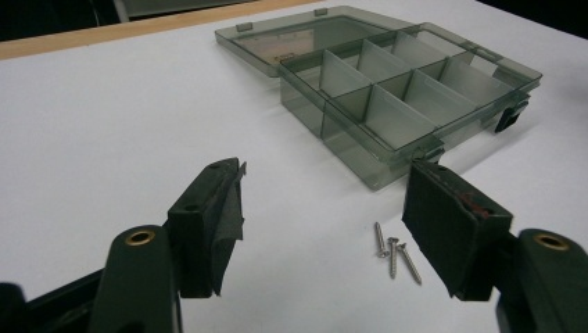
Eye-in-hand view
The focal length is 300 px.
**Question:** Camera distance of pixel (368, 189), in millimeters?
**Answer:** 214 mm

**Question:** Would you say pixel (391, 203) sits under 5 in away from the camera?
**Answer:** No

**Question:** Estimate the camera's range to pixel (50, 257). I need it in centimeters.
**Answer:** 16.2 cm

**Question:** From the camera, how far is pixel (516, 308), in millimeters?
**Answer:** 61 mm

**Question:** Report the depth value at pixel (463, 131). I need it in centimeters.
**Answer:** 23.1 cm

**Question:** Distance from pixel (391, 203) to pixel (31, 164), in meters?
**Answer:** 0.251 m

